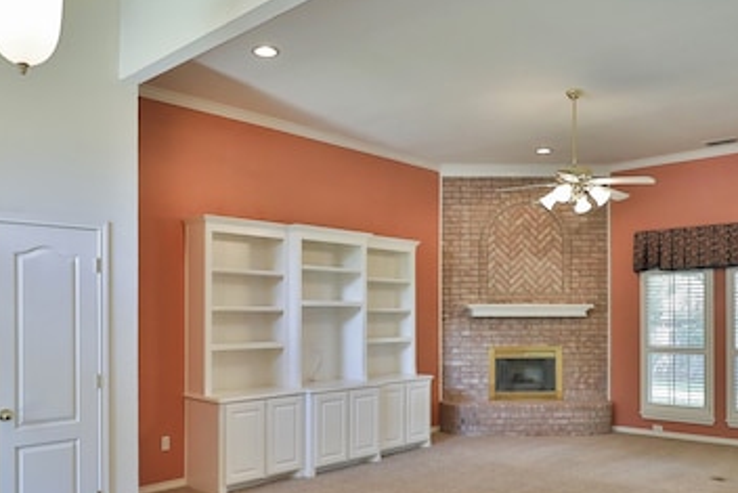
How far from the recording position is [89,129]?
159 inches

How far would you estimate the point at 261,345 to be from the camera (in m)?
5.63

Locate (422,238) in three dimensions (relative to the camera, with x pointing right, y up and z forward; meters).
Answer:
(0.63, 0.08, 7.78)

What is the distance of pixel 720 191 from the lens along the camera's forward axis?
7259 millimetres

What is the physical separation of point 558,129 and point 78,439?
5021 millimetres

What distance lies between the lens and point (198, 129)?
18.5ft

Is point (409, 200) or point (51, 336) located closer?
point (51, 336)

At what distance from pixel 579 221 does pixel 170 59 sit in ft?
18.7

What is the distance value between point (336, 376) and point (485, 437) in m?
1.99

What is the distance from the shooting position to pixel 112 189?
163 inches

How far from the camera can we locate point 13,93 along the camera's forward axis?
148 inches

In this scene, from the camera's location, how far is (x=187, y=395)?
531 cm

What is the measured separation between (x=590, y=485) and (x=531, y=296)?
300 cm

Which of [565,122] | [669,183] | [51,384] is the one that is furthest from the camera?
[669,183]

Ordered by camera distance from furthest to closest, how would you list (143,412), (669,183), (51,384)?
(669,183), (143,412), (51,384)

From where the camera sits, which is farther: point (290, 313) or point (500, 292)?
point (500, 292)

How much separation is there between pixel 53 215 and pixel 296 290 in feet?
7.84

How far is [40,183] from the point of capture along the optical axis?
3836 millimetres

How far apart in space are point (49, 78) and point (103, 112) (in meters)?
0.35

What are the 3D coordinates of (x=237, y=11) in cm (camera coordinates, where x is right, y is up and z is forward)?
(-65, 116, 333)

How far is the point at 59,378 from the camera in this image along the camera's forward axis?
382 centimetres

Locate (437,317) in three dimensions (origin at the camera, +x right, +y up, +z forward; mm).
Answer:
(824, -883, 7844)

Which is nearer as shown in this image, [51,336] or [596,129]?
[51,336]
